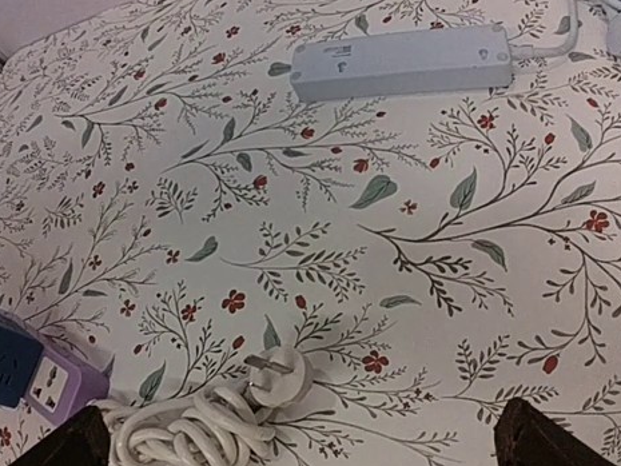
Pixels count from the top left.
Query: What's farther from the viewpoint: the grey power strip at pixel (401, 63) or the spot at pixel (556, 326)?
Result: The grey power strip at pixel (401, 63)
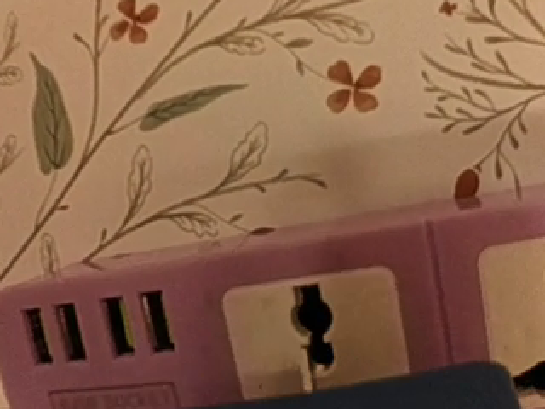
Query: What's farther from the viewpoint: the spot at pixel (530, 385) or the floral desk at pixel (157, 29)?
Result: The floral desk at pixel (157, 29)
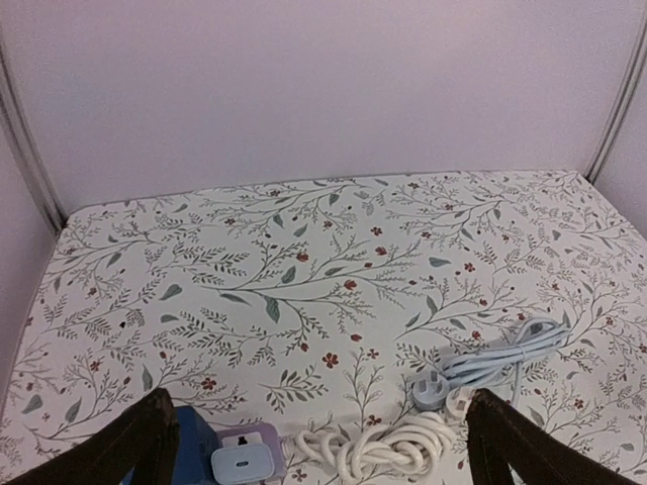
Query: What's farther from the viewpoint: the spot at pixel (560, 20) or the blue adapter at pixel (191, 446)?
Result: The spot at pixel (560, 20)
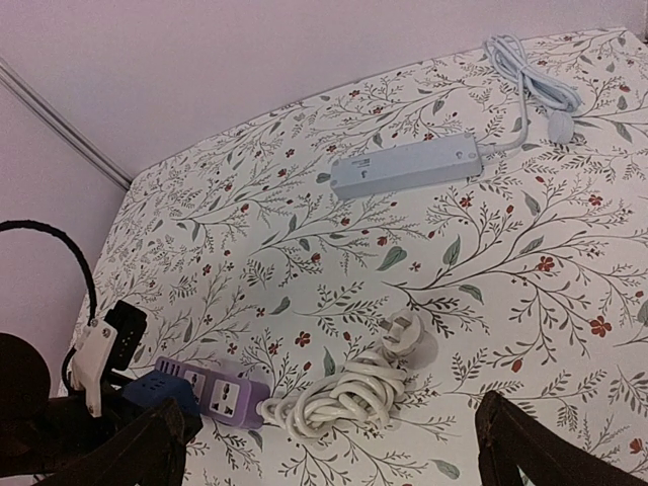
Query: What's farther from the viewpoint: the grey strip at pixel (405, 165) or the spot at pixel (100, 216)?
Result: The spot at pixel (100, 216)
